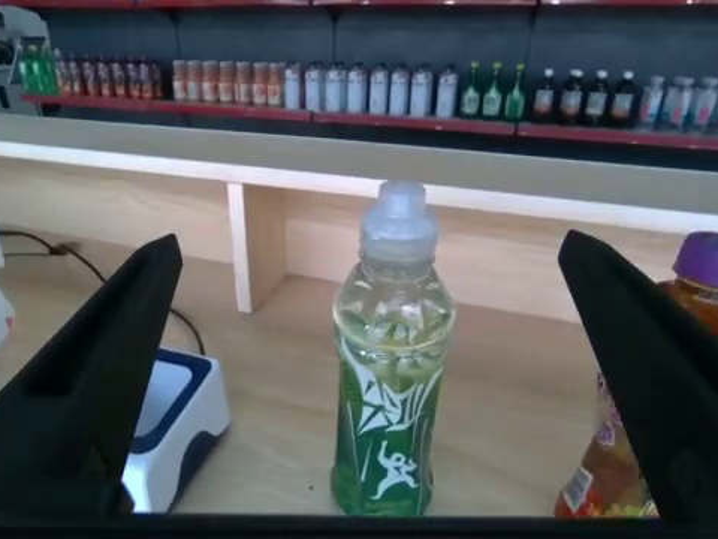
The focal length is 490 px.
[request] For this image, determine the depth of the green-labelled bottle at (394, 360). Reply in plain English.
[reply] I'd estimate 0.24 metres.
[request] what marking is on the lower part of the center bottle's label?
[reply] It has a white figure of a person in an active pose on a green background.
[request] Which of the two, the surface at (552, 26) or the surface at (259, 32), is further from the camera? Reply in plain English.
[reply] That would be the surface at (259, 32).
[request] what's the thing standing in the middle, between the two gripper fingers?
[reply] a plastic drink bottle
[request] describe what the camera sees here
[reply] A gripper's two black fingers are either side of a green-labelled drink bottle on a wooden counter, with another bottle at right, a white and dark blue device at left, and shelves of bottles and cans behind.
